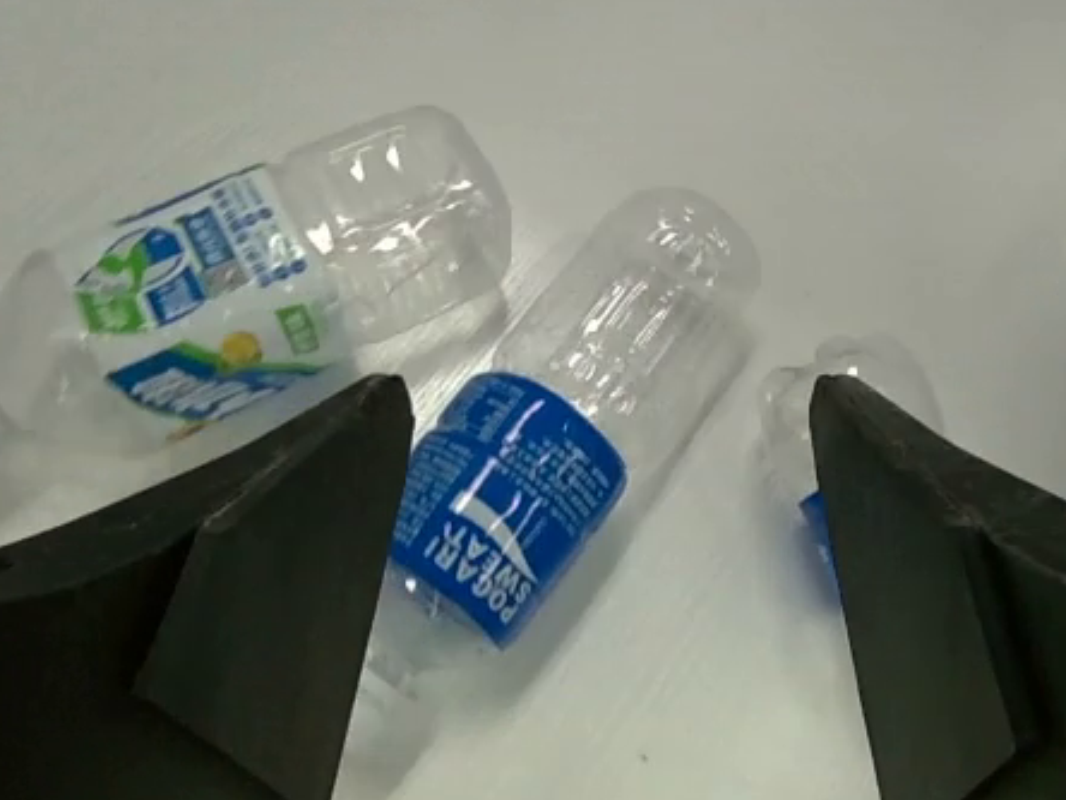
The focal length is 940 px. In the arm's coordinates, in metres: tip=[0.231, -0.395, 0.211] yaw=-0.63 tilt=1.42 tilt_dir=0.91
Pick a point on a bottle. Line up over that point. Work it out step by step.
Bottle: at (142, 330)
Spot straight below the gripper: (542, 598)
Error right in the image: about -0.122 m
Error up in the image: about 0.067 m
Image right, in the arm's axes = (cos(yaw), sin(yaw)) = (cos(-0.63), sin(-0.63)) = (0.808, -0.589)
Image up, in the arm's axes = (-sin(yaw), cos(yaw)) = (0.589, 0.808)
Move = error right * image right + error up * image up = -0.122 * (0.808, -0.589) + 0.067 * (0.589, 0.808) = (-0.059, 0.126) m
Goal = tip + move = (0.231, -0.395) + (-0.059, 0.126) = (0.172, -0.269) m
Length of the move = sqrt((-0.059)^2 + 0.126^2) = 0.139 m
Already lined up (within 0.02 m)? 0.139 >= 0.02, so no
